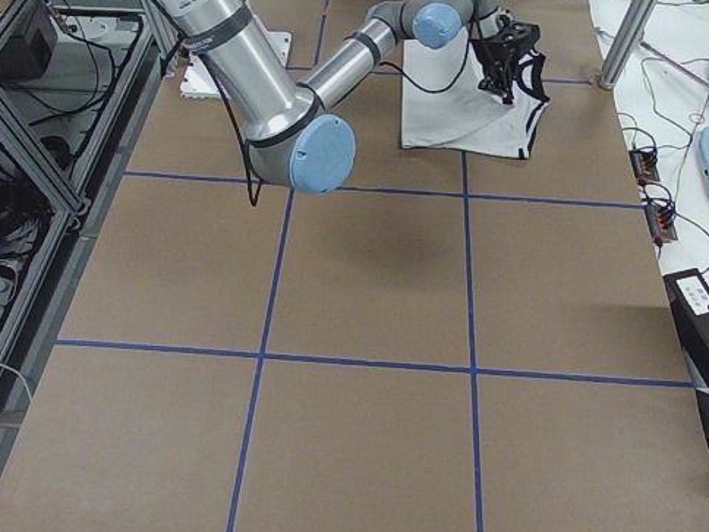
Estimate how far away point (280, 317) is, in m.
1.07
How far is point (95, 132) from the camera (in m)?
2.31
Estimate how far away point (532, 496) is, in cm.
88.9
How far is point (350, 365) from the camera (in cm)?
101.2
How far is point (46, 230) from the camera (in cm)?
203.7
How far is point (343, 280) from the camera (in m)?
1.12
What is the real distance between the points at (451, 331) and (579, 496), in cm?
33.7
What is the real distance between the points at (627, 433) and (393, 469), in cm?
41.6
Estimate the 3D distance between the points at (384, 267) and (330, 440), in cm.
35.2
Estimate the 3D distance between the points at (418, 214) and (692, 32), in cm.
122.9
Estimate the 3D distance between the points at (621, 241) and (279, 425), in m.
0.80
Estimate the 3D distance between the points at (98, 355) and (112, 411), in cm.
11.6
